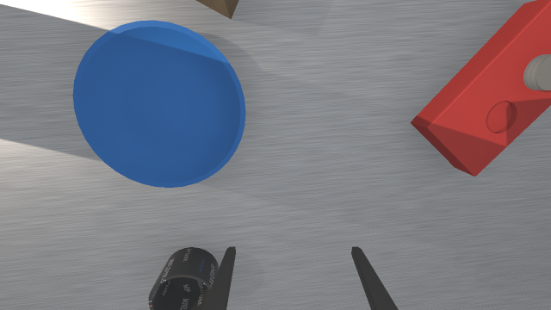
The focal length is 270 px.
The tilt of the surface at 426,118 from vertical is 0 deg.
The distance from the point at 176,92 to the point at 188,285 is 0.144 metres.
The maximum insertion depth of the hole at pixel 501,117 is 0.004 metres.
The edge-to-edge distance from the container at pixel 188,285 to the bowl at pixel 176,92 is 0.054 metres.
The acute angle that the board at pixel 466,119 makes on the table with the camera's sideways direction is 49 deg.
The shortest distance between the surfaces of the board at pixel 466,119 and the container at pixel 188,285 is 0.171 metres.
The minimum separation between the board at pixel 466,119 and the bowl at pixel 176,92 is 0.113 metres.
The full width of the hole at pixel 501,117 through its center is 0.021 metres.
